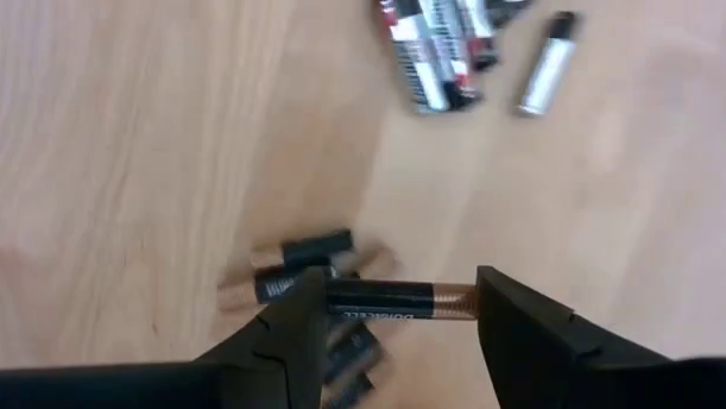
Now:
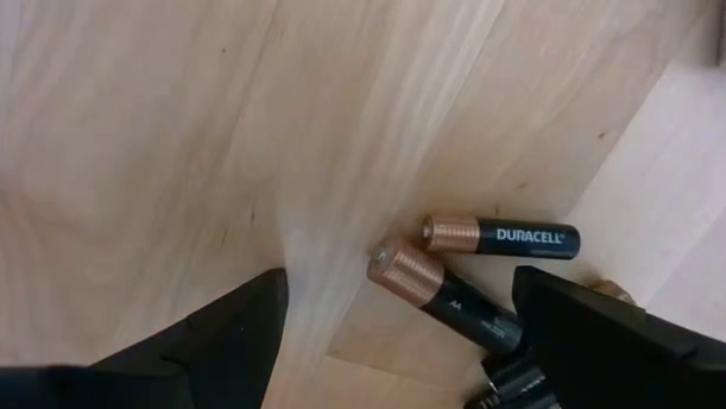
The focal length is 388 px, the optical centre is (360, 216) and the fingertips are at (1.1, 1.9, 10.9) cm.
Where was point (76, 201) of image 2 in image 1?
[29, 239]
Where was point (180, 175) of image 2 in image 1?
[91, 228]
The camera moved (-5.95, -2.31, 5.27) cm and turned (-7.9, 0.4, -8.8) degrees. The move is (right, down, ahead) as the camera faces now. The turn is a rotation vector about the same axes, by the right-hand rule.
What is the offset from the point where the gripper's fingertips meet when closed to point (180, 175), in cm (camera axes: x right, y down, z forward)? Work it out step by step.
In image 1: (91, 228)
Lens distortion: small
Corrected for the turn = (91, 228) rotated by (7.9, -0.4, 8.8) degrees = (89, 132)
Shift in x = 89 - 180 = -91 px
Pixels from centre = 89 - 360 = -271 px
Depth = (focal length * move right - pixels from centre * move ahead) / shift = (388 * (-5.95) - (-271) * 5.27) / (-91) = (-2308.6 - (-1428.17)) / (-91) = -880.43 / (-91) = 9.7 cm
Right of the camera = (x - centre x) * depth / focal length = (180 - 360) * 9.7 / 388 = -4.5 cm
Down from the camera = (y - centre y) * depth / focal length = (175 - 216) * 9.7 / 388 = -1.0 cm
From the fingertips = (right, down, depth) - fingertips = (-4.5, -1.0, 9.7) - (1.1, 1.9, 10.9) = (-5.6, -2.9, -1.2) cm
Between the fingers? no
